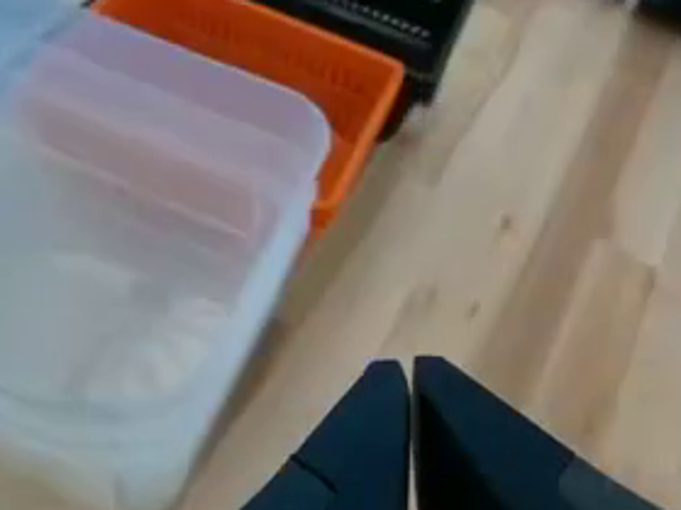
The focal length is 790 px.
Q1. what is distance of pixel (662, 328) to the camera
(in inches) A rough figure will do.
A1. approx. 20 in

Q2. how far pixel (569, 411) from pixel (133, 101)
(in inches) A rough figure will do.
A2. approx. 11 in

Q3. Please verify whether the lens is less than 40 in from pixel (142, 10). (yes/no)
A3. yes

Q4. What's nearer the camera in this picture, pixel (406, 262) or pixel (652, 123)?
A4. pixel (406, 262)

Q5. i need the depth for pixel (133, 101)
(in inches) A rough figure will do.
A5. approx. 13 in

Q6. the camera and pixel (569, 411) less than 8 in apart? (yes/no)
A6. no

Q7. Where along the depth axis is pixel (582, 438), counting from the camera in inches? A rough figure will do.
A7. approx. 17 in

